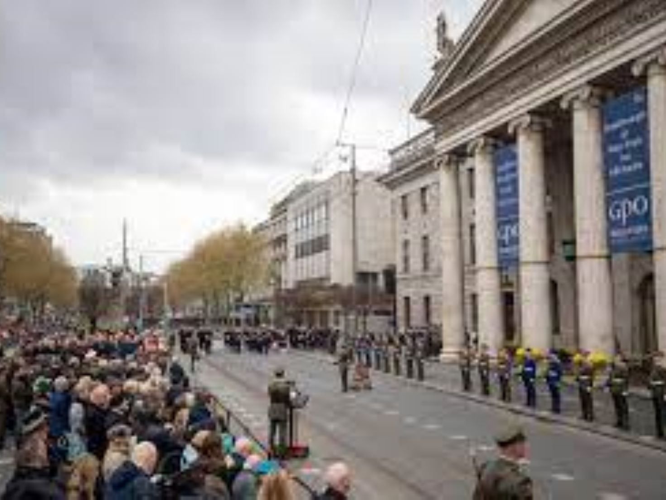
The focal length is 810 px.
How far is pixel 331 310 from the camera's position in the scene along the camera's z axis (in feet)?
238

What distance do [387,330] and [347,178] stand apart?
22.0m

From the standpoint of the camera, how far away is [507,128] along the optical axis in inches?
1327

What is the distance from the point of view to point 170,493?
22.7 ft

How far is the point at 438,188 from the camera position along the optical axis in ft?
166

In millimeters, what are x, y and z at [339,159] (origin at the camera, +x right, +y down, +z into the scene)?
(384, -5079, 45530)

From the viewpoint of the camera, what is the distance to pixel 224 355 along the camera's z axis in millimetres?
50424

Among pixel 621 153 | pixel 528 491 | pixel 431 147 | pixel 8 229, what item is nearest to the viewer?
pixel 528 491

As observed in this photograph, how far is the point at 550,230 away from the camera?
1528 inches

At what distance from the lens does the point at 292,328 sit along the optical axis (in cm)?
5846

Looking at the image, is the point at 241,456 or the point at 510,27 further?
the point at 510,27

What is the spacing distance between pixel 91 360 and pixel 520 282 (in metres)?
21.4

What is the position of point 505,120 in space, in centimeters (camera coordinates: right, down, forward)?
(697, -522, 3267)

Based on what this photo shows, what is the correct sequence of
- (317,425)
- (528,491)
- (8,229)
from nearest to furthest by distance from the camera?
(528,491) < (317,425) < (8,229)

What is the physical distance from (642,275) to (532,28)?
34.9ft

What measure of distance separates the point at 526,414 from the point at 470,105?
17.8 meters

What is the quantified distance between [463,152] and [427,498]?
28268mm

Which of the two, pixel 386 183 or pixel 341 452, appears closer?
pixel 341 452

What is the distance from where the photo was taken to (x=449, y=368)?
1443 inches

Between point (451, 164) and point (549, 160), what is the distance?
15.2 ft

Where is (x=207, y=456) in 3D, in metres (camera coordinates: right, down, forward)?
(-1.12, 1.85, 7.27)

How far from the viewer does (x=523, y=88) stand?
3106 centimetres

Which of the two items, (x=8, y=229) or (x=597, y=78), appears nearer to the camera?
(x=597, y=78)
